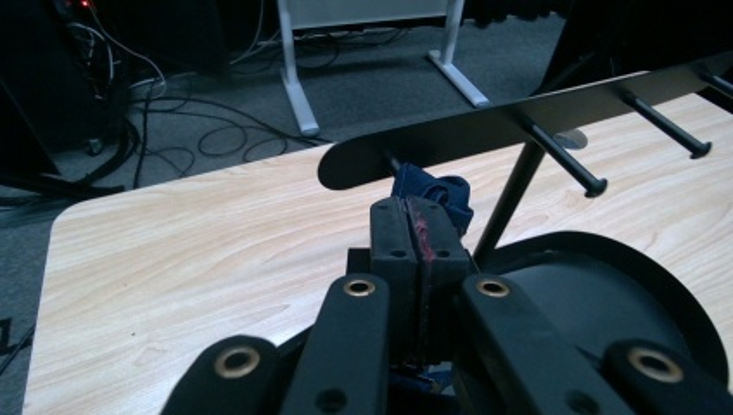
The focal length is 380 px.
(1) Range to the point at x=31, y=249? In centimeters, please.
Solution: 105.5 cm, roughly.
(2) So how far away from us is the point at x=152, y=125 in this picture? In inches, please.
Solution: The camera is 56.4 in from the point at x=152, y=125.
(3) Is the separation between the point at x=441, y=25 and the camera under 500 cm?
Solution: yes
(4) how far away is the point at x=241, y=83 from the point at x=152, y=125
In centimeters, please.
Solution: Close to 41.0 cm.
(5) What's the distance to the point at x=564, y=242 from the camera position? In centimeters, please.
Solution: The depth is 32.6 cm.
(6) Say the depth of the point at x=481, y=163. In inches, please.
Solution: The camera is 16.4 in from the point at x=481, y=163.
